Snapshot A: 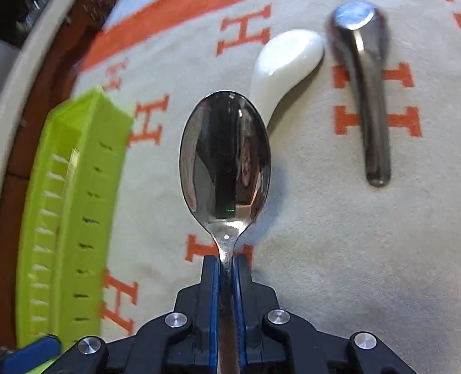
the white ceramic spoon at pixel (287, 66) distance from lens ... 12 centimeters
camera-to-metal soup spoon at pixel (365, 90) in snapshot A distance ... 10 centimeters
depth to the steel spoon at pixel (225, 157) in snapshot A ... 12 centimeters
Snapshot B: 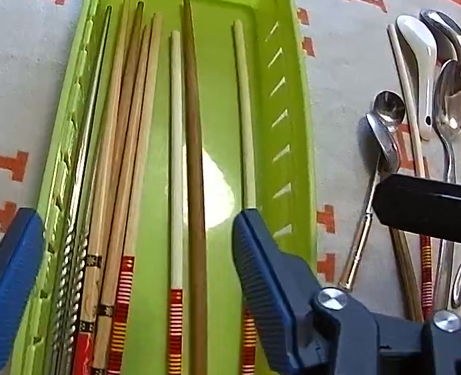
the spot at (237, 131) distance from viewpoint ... 23 centimeters
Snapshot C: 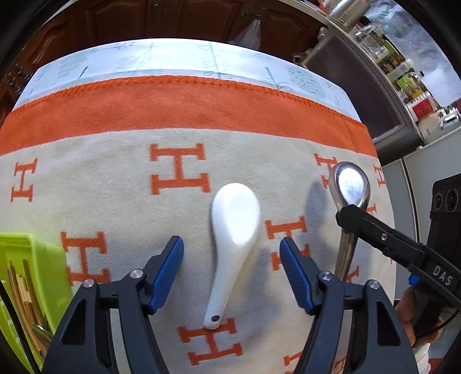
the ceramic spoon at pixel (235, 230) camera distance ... 12 centimeters
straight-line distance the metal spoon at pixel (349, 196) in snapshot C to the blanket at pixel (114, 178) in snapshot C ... 18 centimeters
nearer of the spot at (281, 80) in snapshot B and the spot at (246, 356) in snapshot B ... the spot at (246, 356) in snapshot B
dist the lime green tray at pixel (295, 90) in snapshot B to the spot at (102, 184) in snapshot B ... 11 centimeters
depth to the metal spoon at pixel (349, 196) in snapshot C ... 11 centimeters
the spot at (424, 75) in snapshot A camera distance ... 10 centimeters
